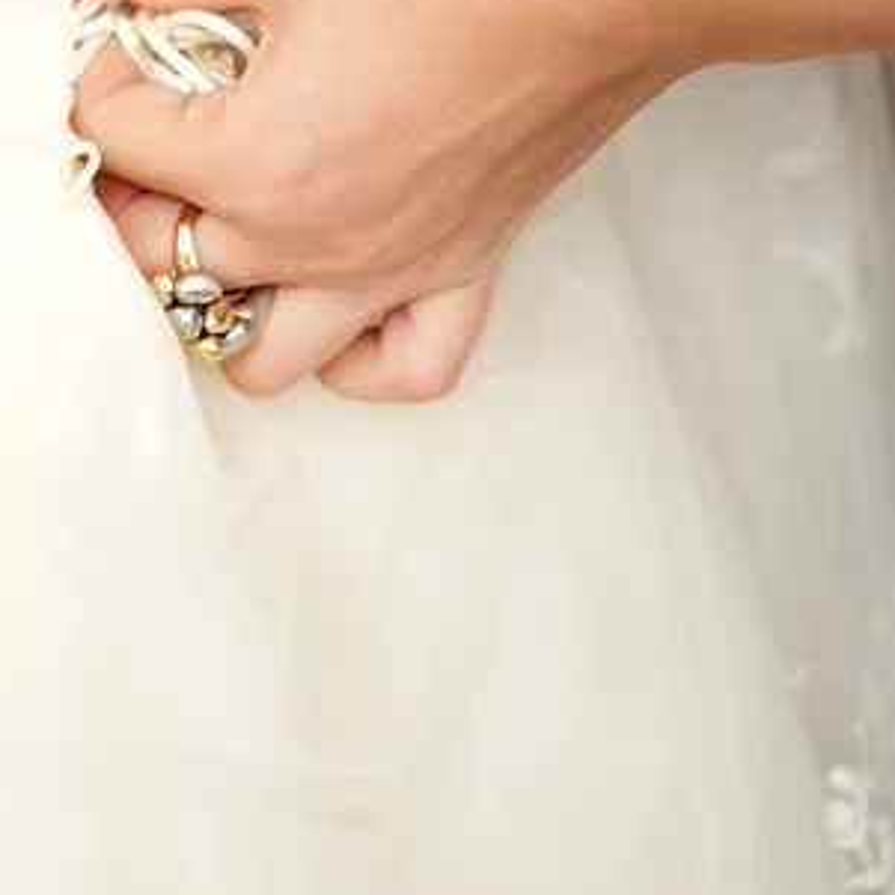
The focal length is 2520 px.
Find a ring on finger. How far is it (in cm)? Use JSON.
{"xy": [203, 301], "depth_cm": 46.8}
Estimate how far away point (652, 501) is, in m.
0.475
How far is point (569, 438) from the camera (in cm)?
47.7
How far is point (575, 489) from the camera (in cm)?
47.2
